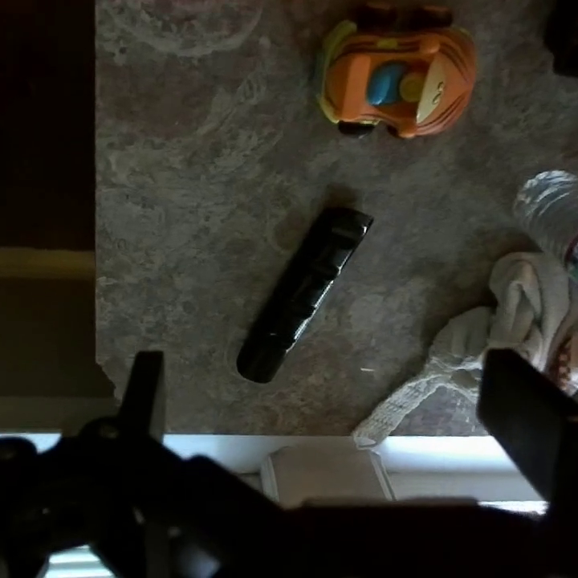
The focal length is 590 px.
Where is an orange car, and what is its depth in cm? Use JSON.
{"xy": [395, 71], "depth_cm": 42.4}
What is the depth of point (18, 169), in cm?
113.4
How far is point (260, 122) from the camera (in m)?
0.495
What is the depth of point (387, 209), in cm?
55.7
